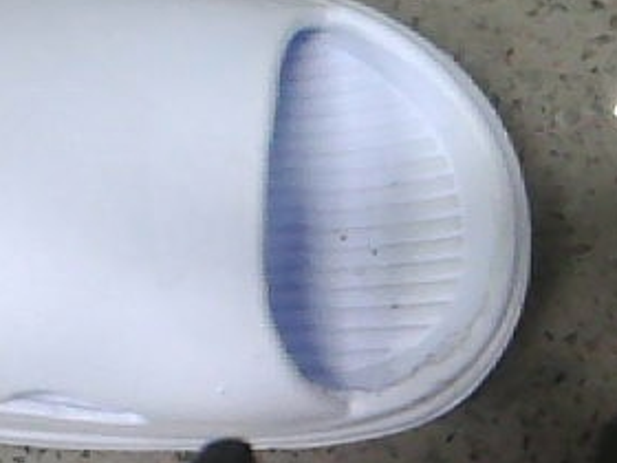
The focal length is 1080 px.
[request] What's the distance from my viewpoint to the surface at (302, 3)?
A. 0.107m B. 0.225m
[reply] B
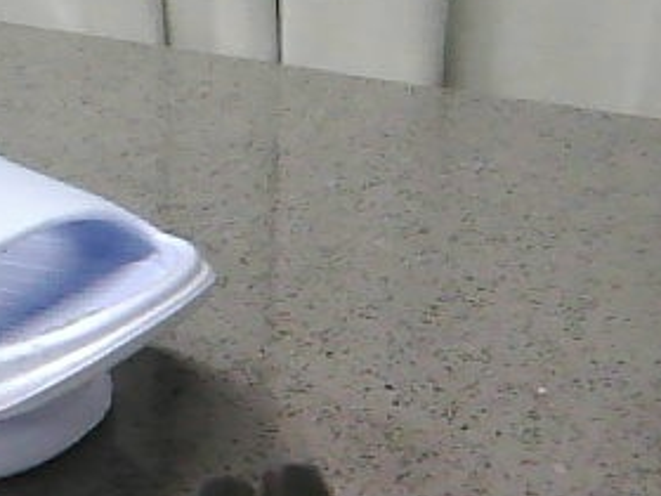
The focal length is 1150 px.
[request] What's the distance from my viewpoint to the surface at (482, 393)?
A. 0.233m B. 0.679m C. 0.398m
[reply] C
